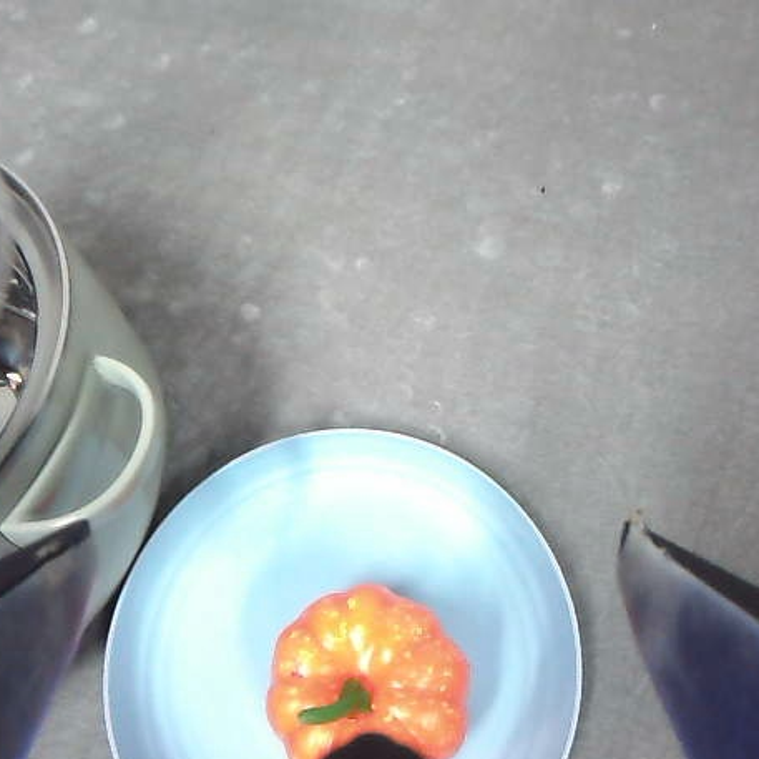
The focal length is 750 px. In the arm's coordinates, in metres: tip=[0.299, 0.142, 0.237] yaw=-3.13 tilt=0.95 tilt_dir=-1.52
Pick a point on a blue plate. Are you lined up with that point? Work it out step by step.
Blue plate: pixel (319, 514)
Going straight down, the gripper lands at: (376, 715)
Gap right in the picture ≈ -0.029 m
Gap up in the picture ≈ 0.099 m
Picture right, in the arm's axes = (cos(yaw), sin(yaw)) = (cos(-3.13), sin(-3.13)) = (-1.000, -0.012)
Picture up, in the arm's axes = (-sin(yaw), cos(yaw)) = (0.012, -1.000)
Move = gap right * picture right + gap up * picture up = -0.029 * (-1.000, -0.012) + 0.099 * (0.012, -1.000) = (0.030, -0.099) m
Goal = tip + move = (0.299, 0.142) + (0.030, -0.099) = (0.329, 0.043) m
Length of the move = sqrt(0.030^2 + (-0.099)^2) = 0.103 m
Lined up (within 0.02 m)? 0.103 >= 0.02, so no
